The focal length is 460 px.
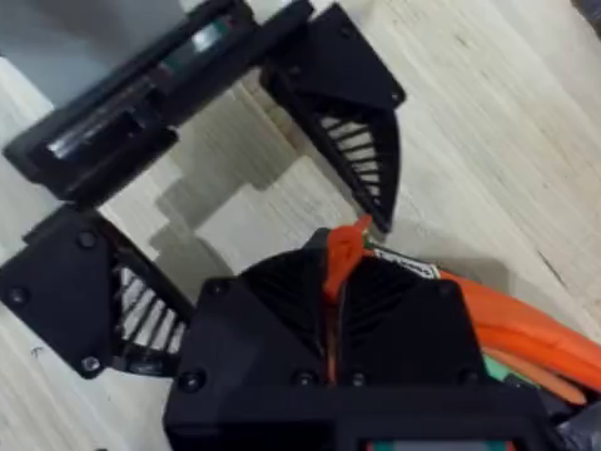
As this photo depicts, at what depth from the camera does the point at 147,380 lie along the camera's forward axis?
316mm

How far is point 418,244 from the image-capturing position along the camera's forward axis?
31.5cm

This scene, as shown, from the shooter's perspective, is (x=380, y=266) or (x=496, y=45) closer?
(x=380, y=266)

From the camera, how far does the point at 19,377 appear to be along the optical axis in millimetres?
320

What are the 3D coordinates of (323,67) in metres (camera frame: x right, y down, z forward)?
(0.010, -0.068, 0.195)

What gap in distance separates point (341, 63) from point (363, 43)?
0.048ft

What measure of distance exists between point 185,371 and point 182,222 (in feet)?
0.669

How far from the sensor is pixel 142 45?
162 mm

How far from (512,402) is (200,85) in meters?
0.143

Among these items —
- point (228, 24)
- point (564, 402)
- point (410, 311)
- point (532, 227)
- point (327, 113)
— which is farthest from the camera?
point (532, 227)

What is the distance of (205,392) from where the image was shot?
12.4cm

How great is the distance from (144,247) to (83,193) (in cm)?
16.1

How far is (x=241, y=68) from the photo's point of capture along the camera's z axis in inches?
6.93

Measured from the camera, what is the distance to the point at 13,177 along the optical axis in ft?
1.091

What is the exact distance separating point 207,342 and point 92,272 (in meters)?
0.062

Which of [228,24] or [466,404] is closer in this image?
[466,404]

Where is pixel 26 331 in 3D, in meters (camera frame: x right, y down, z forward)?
(-0.185, 0.072, 0.323)

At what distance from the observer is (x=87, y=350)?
174 mm

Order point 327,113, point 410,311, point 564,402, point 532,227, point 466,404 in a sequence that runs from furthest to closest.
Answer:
point 532,227
point 564,402
point 327,113
point 410,311
point 466,404

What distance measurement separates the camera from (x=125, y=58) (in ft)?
0.528

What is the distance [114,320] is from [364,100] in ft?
0.444

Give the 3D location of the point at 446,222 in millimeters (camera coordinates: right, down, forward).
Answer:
(102, -2, 316)
